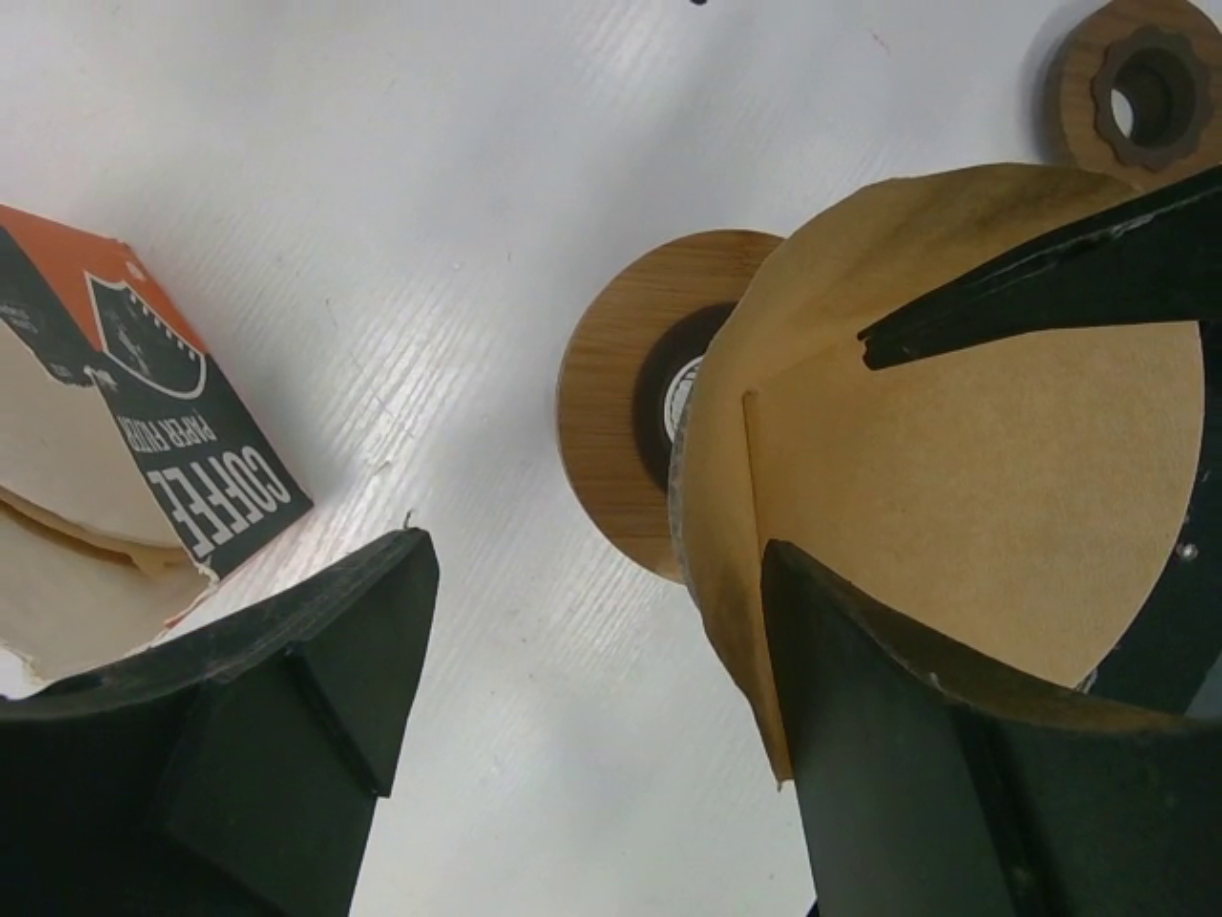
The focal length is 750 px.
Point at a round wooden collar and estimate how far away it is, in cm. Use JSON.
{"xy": [638, 342], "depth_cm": 20.1}
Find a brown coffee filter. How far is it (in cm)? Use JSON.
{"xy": [999, 488], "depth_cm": 15.2}
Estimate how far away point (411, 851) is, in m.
0.348
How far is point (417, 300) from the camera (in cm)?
32.7
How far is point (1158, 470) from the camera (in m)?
0.142
